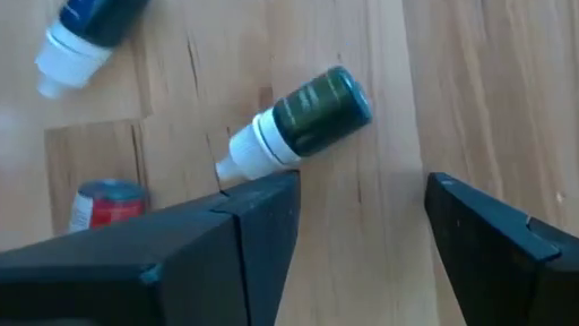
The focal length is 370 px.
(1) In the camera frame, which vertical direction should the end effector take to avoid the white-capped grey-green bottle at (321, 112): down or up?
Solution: down
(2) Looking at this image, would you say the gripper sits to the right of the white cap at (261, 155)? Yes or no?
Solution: yes
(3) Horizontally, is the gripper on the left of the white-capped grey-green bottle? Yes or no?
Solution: no
